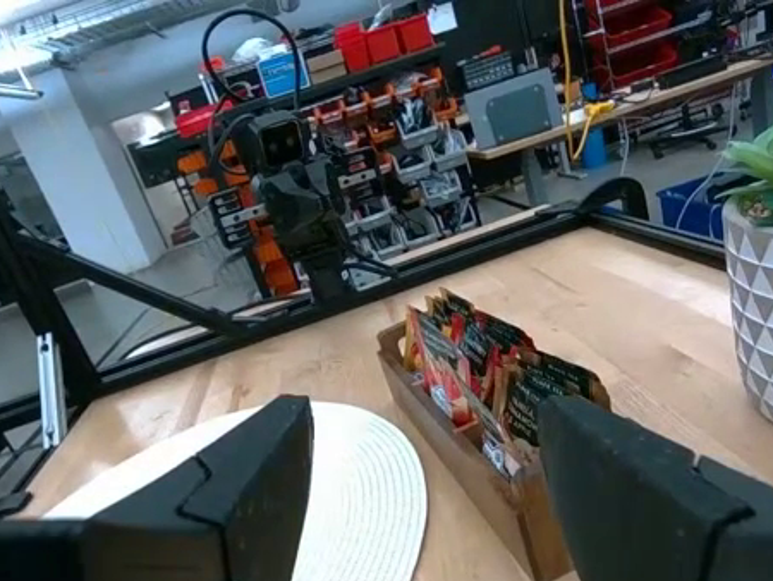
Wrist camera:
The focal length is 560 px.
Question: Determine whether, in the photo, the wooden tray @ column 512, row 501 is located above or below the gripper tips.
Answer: Below

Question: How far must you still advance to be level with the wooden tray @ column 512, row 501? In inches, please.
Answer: Roughly 4.8 in

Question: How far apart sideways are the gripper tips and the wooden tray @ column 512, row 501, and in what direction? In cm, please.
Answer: Right: 5.5 cm

